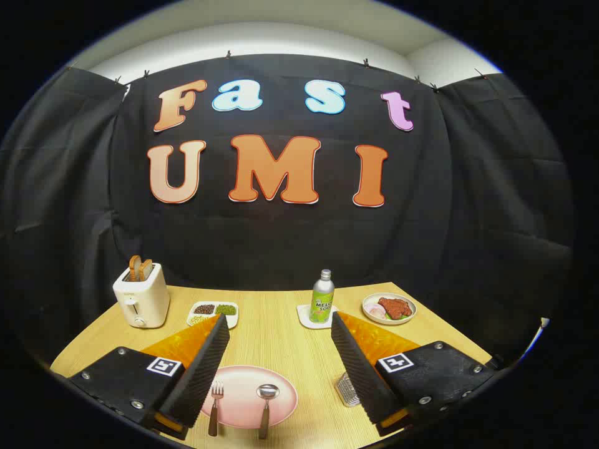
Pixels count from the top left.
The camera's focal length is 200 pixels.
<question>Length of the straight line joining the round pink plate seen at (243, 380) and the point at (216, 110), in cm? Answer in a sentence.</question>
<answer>The estimated distance from the point at (216, 110) to the round pink plate seen at (243, 380) is 104.2 cm.</answer>
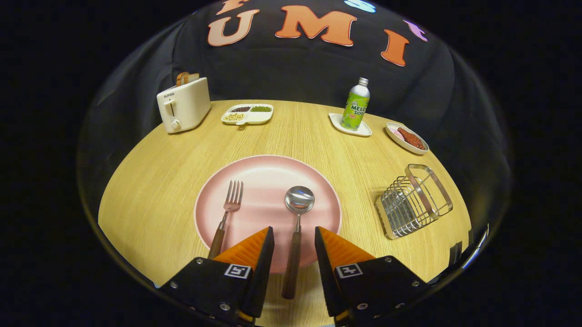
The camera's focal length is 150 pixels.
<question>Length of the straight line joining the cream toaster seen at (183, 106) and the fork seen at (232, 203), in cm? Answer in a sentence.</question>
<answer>The estimated distance from the fork seen at (232, 203) to the cream toaster seen at (183, 106) is 33.9 cm.</answer>
